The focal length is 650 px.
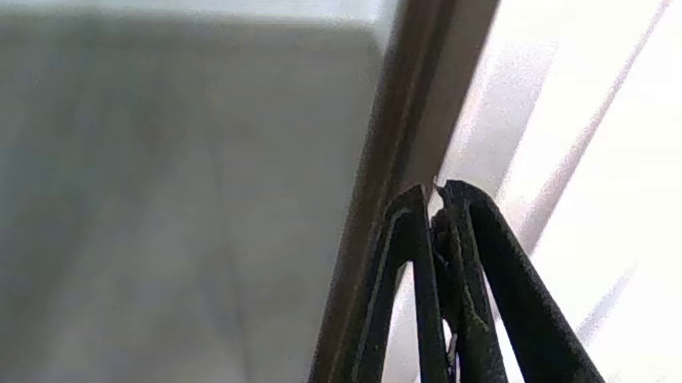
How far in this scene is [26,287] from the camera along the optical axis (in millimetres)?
1392

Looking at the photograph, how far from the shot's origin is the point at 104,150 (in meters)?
1.72

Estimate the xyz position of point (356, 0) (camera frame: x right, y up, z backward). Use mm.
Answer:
(61, 673, -2299)

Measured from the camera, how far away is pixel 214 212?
1.62m

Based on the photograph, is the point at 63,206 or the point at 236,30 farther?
the point at 236,30

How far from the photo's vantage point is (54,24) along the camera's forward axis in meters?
2.03

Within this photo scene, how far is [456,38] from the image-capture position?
55.4cm

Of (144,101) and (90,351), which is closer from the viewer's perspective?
(90,351)

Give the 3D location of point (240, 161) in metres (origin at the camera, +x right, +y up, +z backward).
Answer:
(-0.270, 0.081, -1.773)

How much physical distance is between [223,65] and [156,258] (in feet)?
2.59

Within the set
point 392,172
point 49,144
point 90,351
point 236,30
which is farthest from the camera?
point 236,30

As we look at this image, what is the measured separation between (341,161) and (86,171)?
0.66 m

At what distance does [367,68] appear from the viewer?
2.15 metres

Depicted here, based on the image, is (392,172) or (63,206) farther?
(63,206)

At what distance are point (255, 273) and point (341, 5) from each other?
3.856ft

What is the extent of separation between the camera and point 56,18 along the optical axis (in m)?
2.05

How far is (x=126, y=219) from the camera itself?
156.2cm

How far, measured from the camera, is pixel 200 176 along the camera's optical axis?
1.71m

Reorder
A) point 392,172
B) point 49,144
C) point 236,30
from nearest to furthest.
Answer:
point 392,172, point 49,144, point 236,30

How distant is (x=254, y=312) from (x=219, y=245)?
20.8cm

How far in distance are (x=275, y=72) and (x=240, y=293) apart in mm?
873

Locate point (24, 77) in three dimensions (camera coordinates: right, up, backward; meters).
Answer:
(-0.874, 0.315, -1.855)

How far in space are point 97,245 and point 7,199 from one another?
0.823 ft
